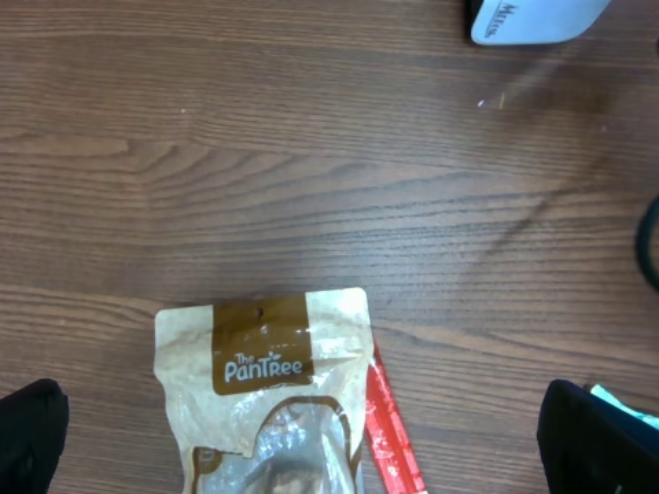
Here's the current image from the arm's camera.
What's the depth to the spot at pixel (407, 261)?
approx. 13.5 in
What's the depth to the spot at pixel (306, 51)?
approx. 14.0 in
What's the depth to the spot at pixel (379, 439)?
approx. 12.6 in
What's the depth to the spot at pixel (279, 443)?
approx. 12.1 in
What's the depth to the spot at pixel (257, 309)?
approx. 12.6 in
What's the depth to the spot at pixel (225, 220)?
approx. 13.3 in
